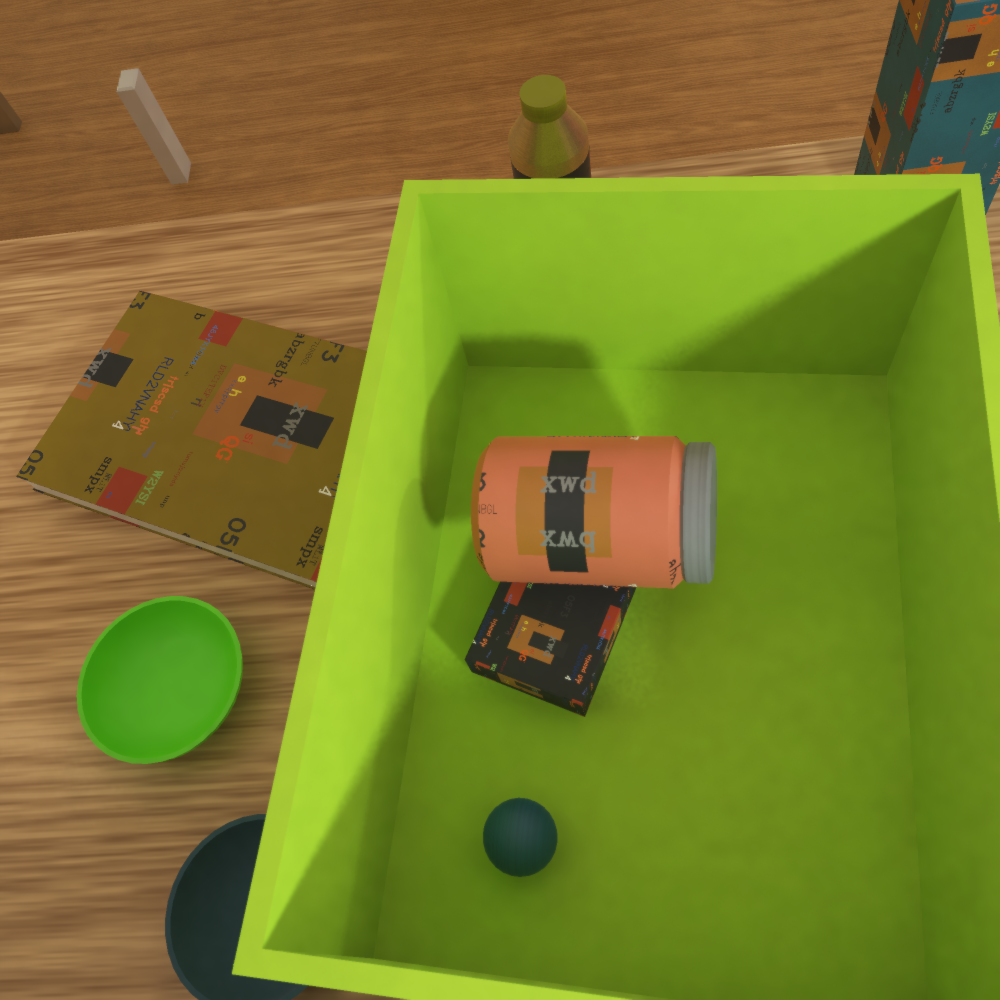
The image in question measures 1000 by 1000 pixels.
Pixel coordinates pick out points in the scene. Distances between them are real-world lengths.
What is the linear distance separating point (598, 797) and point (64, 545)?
39.9 centimetres

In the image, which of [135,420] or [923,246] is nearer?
[923,246]

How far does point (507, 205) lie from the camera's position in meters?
0.528

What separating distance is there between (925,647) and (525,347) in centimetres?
31.0

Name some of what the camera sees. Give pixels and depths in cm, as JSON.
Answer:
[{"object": "book", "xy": [208, 434], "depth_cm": 65.8}, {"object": "jar", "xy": [596, 510], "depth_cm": 48.4}]

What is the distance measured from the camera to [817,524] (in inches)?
23.13

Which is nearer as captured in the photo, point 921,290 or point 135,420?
point 921,290

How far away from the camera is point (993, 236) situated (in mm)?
668

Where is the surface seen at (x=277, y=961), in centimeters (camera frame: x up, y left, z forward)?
(-17.4, 8.4, 36.1)

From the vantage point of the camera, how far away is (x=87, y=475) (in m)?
0.656

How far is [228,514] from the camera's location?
24.68 inches

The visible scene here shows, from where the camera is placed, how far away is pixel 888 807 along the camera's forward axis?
1.675ft

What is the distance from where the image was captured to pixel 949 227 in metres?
0.496

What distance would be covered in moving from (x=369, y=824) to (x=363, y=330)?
14.31 inches

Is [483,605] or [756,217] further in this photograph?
[483,605]

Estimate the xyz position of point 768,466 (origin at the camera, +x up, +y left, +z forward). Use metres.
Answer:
(0.021, -0.171, 0.609)

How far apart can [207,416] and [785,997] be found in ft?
1.635

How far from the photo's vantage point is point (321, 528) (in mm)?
613
